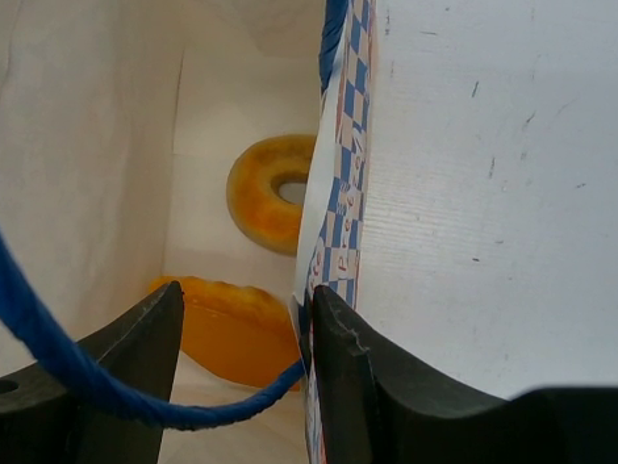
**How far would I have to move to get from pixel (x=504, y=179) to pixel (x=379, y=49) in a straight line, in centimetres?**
My estimate is 13.6cm.

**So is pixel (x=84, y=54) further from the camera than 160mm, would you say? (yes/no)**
Yes.

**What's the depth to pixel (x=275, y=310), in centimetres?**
Close to 36.2cm.

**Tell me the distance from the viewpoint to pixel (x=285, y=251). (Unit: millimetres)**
Pixel (x=285, y=251) sits about 379mm away.

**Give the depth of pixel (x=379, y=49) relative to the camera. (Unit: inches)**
Roughly 15.8in.

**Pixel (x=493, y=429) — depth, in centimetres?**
4.0cm.

